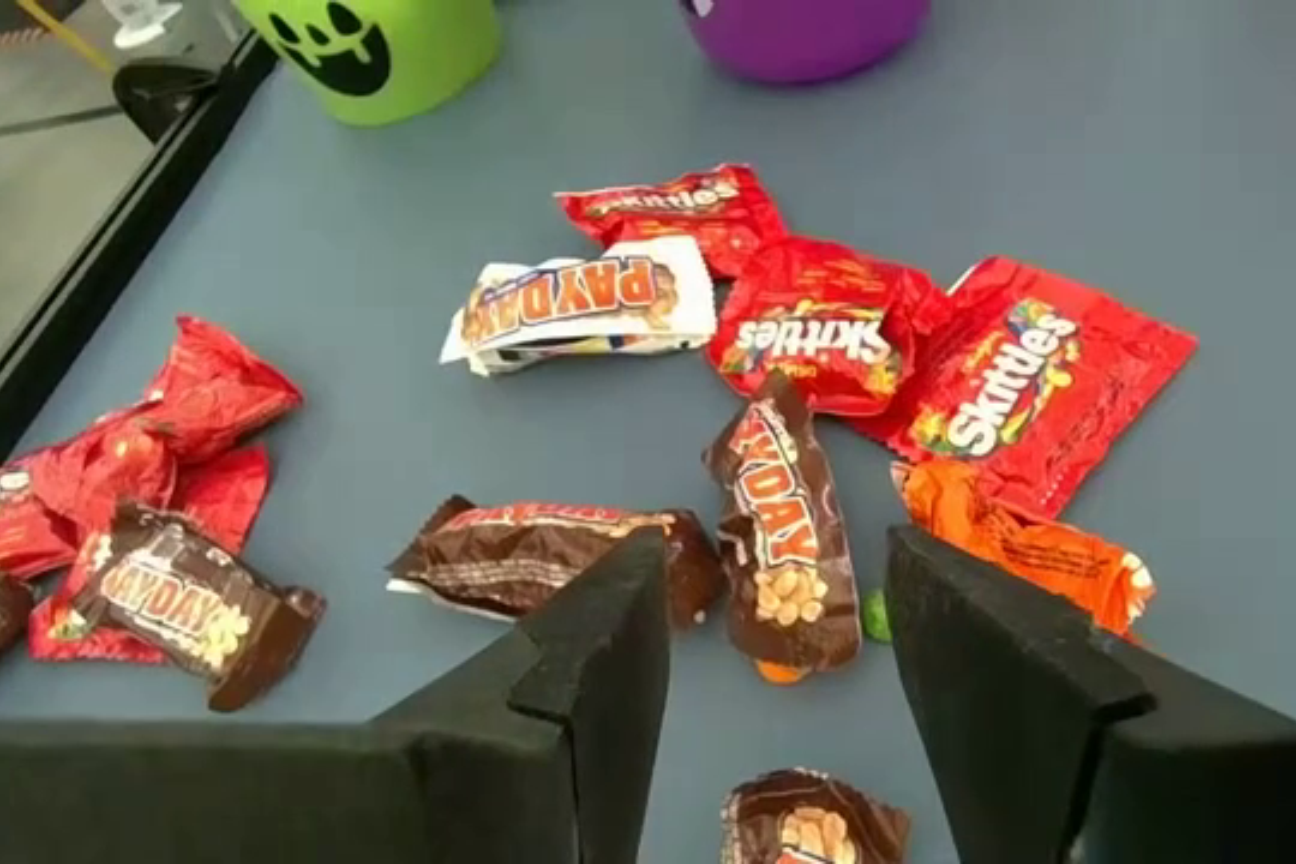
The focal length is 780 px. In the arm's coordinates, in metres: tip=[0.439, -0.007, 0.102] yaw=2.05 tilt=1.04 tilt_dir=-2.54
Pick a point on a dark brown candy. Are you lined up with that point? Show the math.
Dark brown candy: pixel (800, 819)
Spot straight below the gripper: (841, 777)
Offset right in the image: about -0.009 m
Offset up in the image: about -0.012 m
Image right, in the arm's axes = (cos(yaw), sin(yaw)) = (cos(2.05), sin(2.05)) = (-0.461, 0.887)
Image up, in the arm's axes = (-sin(yaw), cos(yaw)) = (-0.887, -0.461)
Move = offset right * image right + offset up * image up = -0.009 * (-0.461, 0.887) + (-0.012) * (-0.887, -0.461) = (0.015, -0.002) m
Goal = tip + move = (0.439, -0.007) + (0.015, -0.002) = (0.454, -0.009) m
Distance to move = sqrt(0.015^2 + (-0.002)^2) = 0.015 m
Lined up (within 0.02 m)? 0.015 < 0.02, so yes
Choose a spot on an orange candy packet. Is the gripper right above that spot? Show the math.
Orange candy packet: pixel (1076, 565)
Spot straight below the gripper: (841, 777)
Offset right in the image: about 0.062 m
Offset up in the image: about 0.039 m
Image right, in the arm's axes = (cos(yaw), sin(yaw)) = (cos(2.05), sin(2.05)) = (-0.461, 0.887)
Image up, in the arm's axes = (-sin(yaw), cos(yaw)) = (-0.887, -0.461)
Move = offset right * image right + offset up * image up = 0.062 * (-0.461, 0.887) + 0.039 * (-0.887, -0.461) = (-0.063, 0.037) m
Goal = tip + move = (0.439, -0.007) + (-0.063, 0.037) = (0.376, 0.030) m
Distance to move = sqrt((-0.063)^2 + 0.037^2) = 0.073 m
Lined up (within 0.02 m)? 0.073 >= 0.02, so no
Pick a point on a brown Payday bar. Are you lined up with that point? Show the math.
Brown Payday bar: pixel (169, 589)
Spot straight below the gripper: (841, 777)
Offset right in the image: about -0.205 m
Offset up in the image: about 0.065 m
Image right, in the arm's axes = (cos(yaw), sin(yaw)) = (cos(2.05), sin(2.05)) = (-0.461, 0.887)
Image up, in the arm's axes = (-sin(yaw), cos(yaw)) = (-0.887, -0.461)
Move = offset right * image right + offset up * image up = -0.205 * (-0.461, 0.887) + 0.065 * (-0.887, -0.461) = (0.037, -0.212) m
Goal = tip + move = (0.439, -0.007) + (0.037, -0.212) = (0.476, -0.219) m
Distance to move = sqrt(0.037^2 + (-0.212)^2) = 0.215 m
Lined up (within 0.02 m)? 0.215 >= 0.02, so no
